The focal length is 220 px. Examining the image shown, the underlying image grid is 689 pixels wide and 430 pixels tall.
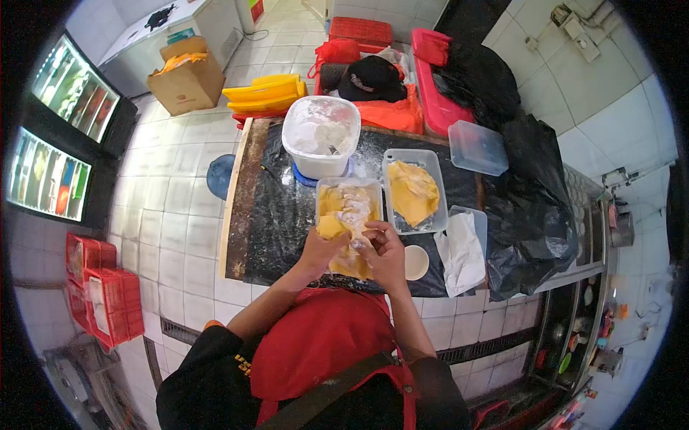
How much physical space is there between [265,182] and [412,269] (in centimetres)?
48.4

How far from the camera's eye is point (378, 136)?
0.667 m

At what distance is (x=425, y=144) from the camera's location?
677 millimetres

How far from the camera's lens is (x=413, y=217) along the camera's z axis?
2.022 ft

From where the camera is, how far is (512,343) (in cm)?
146.4

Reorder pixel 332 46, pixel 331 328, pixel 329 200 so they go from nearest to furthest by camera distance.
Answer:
pixel 331 328, pixel 329 200, pixel 332 46

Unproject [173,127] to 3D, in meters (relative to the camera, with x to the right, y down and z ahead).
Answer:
(-1.625, -0.820, 1.482)

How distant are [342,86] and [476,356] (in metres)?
2.155

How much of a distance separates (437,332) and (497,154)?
1372mm

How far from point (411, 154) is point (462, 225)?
0.262m

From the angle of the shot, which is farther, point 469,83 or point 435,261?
point 469,83

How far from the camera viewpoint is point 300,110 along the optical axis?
478 millimetres

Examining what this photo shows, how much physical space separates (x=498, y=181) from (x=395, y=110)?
0.478 metres

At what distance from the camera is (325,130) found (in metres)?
0.568

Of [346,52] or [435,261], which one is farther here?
[346,52]

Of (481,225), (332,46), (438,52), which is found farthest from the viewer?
(332,46)

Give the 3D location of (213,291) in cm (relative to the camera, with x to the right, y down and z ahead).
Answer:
(-93.9, 54.2, 128.5)

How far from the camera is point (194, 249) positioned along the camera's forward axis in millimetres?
1340

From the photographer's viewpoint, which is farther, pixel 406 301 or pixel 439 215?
pixel 439 215

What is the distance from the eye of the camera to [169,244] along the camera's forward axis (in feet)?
4.318

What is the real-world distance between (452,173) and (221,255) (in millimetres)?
769

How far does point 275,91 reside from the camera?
28.07 inches

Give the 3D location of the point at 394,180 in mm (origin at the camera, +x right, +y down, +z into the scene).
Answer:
(137, -96, 616)
